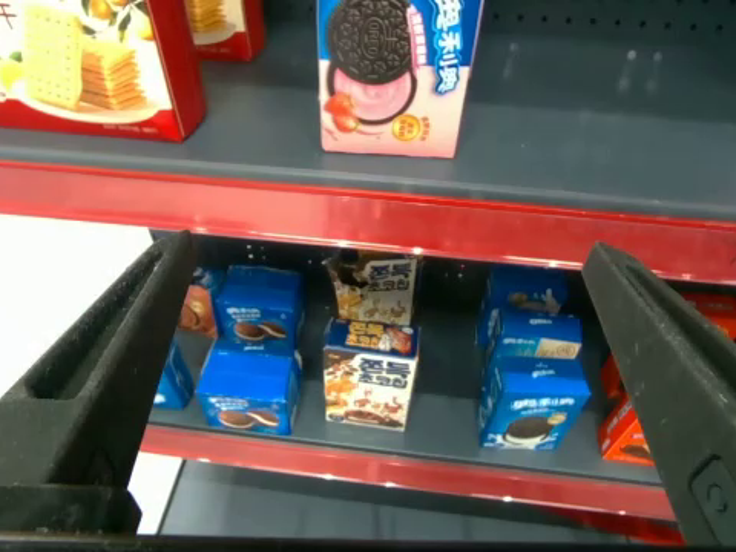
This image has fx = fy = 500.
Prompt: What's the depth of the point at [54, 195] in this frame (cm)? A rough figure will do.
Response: About 35 cm

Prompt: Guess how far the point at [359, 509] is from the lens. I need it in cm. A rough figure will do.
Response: About 96 cm

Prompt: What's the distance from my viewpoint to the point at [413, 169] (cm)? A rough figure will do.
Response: About 34 cm

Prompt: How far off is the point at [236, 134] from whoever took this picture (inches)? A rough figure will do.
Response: About 15 in

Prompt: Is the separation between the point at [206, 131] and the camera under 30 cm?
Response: No

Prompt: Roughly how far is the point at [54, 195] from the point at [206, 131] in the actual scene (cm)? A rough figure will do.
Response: About 12 cm

